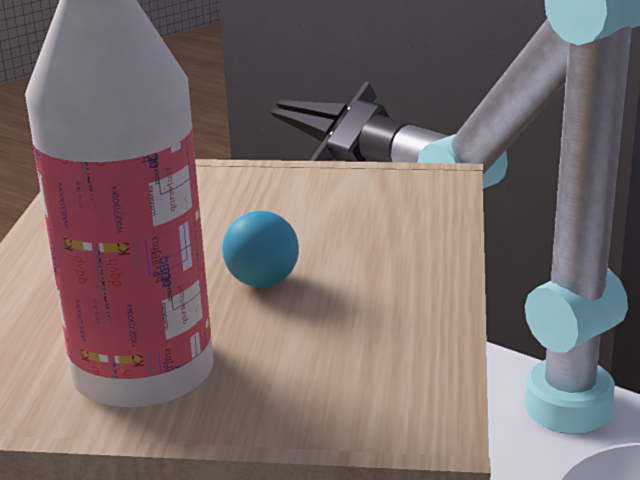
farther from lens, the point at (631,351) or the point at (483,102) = point at (631,351)
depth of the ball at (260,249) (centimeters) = 57
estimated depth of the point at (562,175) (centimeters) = 92
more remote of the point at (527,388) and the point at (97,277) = point at (527,388)
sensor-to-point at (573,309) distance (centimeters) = 94
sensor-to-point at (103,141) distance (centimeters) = 45
